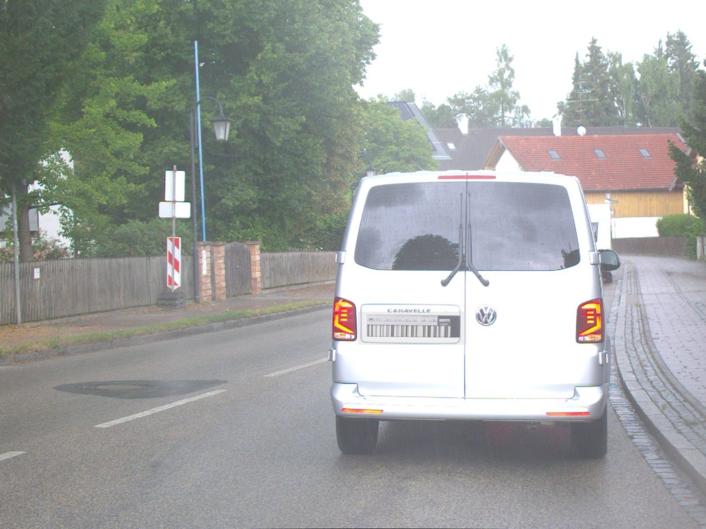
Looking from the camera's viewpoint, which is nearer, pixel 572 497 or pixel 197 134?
pixel 572 497

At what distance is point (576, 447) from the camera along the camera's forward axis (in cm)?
944

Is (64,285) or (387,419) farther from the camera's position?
(64,285)

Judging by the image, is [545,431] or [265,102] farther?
[265,102]

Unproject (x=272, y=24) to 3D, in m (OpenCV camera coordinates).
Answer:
(-2.10, -6.28, 39.76)

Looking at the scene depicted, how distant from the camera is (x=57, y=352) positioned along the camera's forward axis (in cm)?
1901

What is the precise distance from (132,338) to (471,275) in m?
12.2

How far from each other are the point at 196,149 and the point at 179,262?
7.06 meters

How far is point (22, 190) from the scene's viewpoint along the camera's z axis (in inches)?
934

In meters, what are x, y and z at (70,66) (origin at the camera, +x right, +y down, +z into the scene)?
(-4.18, -2.92, 22.45)

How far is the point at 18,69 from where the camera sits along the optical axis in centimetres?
2195

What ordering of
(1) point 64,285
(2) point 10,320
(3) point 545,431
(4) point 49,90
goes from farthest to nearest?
1. (1) point 64,285
2. (2) point 10,320
3. (4) point 49,90
4. (3) point 545,431

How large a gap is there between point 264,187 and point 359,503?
1249 inches

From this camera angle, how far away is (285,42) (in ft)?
132

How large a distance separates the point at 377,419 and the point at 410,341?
53cm

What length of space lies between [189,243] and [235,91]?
407 inches

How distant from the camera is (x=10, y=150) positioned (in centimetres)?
2278

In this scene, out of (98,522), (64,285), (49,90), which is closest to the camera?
(98,522)

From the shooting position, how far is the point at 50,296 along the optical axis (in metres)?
25.1

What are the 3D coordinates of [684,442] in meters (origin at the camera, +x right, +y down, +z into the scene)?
(2.09, 1.12, 9.55)

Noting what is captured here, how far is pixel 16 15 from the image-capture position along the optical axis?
2159cm

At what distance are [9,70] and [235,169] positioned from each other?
18057 millimetres

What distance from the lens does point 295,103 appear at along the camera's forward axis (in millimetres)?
40277
